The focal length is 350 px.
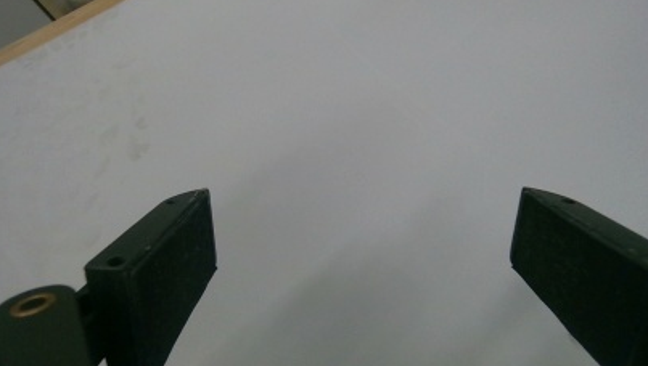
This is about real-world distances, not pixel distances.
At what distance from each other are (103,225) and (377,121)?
0.148 m

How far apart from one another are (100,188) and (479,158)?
19.4 centimetres

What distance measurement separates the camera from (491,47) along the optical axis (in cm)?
18.6

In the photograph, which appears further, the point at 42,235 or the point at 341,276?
the point at 42,235

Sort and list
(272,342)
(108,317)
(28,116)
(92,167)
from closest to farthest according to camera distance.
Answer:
(108,317) → (272,342) → (92,167) → (28,116)

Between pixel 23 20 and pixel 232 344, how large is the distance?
1354 mm

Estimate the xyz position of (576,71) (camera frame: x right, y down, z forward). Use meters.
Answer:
(0.121, -0.054, 0.166)

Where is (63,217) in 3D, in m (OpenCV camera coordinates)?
(-0.138, 0.018, 0.184)

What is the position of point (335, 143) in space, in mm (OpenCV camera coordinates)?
(6, -19, 173)

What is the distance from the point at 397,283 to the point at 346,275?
20 millimetres

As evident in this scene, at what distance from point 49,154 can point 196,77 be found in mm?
101

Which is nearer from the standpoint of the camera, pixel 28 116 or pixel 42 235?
pixel 42 235

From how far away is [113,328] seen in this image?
2.44 inches

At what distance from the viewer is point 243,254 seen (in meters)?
0.151

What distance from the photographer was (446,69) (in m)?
0.184

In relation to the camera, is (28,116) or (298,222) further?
(28,116)

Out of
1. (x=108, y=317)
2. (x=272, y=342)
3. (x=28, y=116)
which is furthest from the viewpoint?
(x=28, y=116)

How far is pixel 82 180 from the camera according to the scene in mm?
196

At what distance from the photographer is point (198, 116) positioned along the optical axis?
0.204 meters

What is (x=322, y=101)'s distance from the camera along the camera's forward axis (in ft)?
0.622

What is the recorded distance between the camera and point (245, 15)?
25.1 cm

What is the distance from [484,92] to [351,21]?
3.89 inches

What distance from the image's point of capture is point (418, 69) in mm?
188
